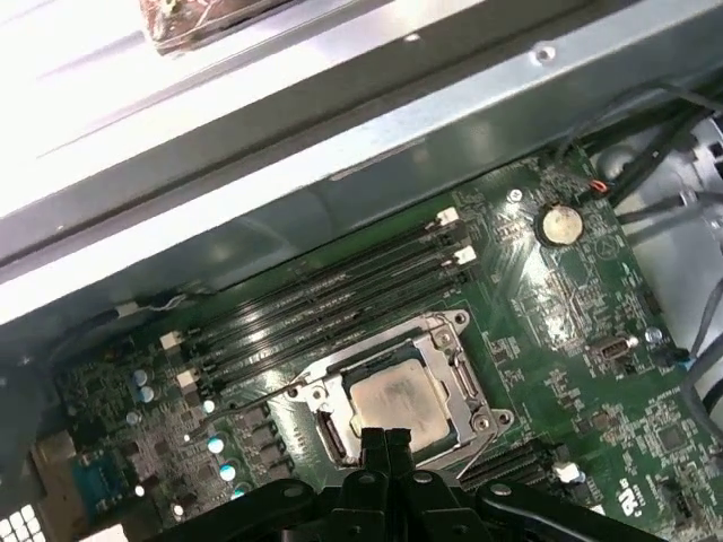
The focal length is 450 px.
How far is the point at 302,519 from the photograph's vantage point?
0.106 meters

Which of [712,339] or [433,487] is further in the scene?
[712,339]

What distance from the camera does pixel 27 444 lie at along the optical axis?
0.597ft

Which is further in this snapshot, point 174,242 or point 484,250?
point 484,250

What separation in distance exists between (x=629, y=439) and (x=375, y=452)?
0.167m

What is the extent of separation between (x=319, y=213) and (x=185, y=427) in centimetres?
14.3

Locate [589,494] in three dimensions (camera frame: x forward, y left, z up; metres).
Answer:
(0.227, -0.118, -0.112)

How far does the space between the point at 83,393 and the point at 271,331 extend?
0.345 ft

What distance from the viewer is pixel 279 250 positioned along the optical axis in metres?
0.205

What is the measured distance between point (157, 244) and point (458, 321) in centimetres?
17.5

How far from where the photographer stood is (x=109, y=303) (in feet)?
0.552

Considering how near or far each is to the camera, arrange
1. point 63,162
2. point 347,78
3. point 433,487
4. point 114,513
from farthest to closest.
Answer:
point 63,162
point 114,513
point 433,487
point 347,78

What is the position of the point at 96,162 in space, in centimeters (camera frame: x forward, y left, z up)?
(26.2, 15.5, 6.7)

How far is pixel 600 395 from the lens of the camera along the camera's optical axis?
0.749ft

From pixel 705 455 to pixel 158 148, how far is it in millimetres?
283

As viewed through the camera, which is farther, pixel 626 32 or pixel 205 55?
pixel 205 55

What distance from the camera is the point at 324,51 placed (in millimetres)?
263

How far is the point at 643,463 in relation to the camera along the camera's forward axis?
8.93 inches

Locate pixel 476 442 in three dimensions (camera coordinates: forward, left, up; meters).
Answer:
(0.226, -0.059, -0.084)

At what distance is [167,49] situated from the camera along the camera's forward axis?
0.848 ft

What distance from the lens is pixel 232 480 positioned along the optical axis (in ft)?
0.749

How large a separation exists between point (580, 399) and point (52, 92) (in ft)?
1.130

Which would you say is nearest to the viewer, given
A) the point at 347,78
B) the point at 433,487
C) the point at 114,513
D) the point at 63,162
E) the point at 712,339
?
the point at 347,78
